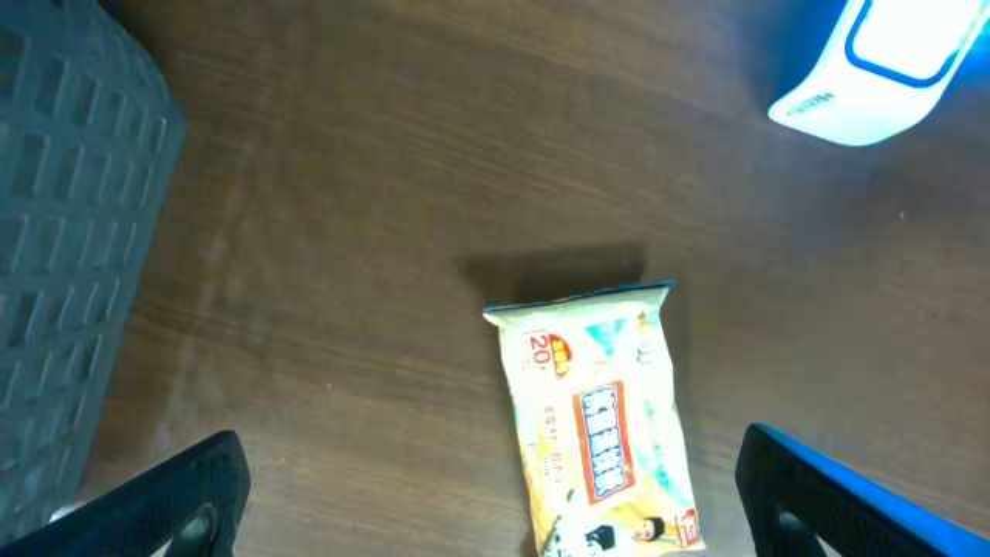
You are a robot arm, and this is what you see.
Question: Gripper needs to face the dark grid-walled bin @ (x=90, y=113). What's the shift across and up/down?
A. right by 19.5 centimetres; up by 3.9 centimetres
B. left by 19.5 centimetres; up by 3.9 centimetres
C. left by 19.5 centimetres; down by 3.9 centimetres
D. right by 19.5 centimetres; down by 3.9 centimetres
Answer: B.

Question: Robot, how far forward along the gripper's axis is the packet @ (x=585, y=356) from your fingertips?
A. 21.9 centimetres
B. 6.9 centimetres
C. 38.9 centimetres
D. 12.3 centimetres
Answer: A.

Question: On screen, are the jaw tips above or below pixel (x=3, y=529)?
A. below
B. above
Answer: B.

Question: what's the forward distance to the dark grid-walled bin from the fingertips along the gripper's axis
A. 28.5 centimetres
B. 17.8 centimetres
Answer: B.

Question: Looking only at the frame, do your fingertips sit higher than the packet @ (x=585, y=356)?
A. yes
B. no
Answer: B.

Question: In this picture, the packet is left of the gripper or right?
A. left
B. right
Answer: B.

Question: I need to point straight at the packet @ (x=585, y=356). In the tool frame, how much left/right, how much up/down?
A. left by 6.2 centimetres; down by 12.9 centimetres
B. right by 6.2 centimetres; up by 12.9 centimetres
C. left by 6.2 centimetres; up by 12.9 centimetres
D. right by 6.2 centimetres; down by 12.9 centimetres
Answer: D.

